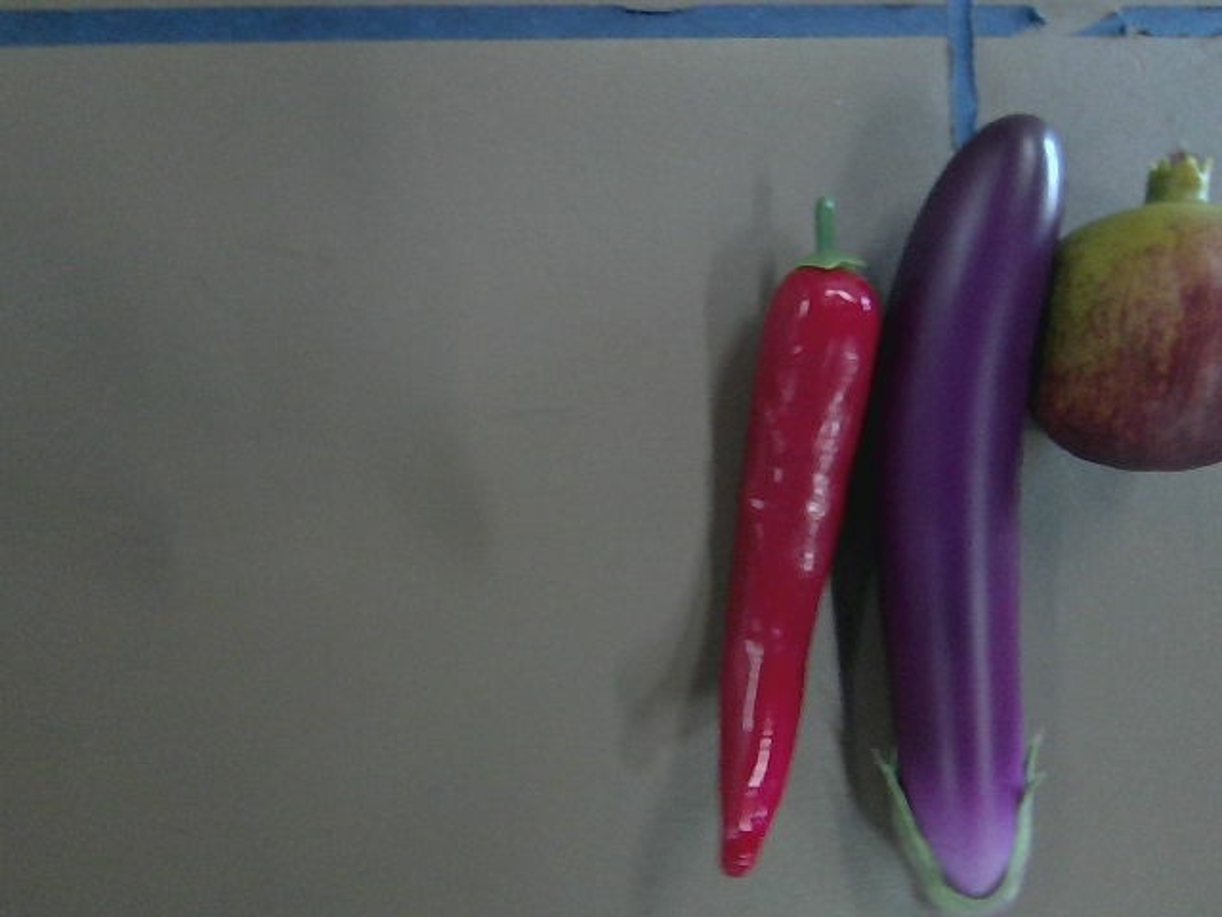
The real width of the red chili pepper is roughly 1 inch.
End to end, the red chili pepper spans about 7 inches.
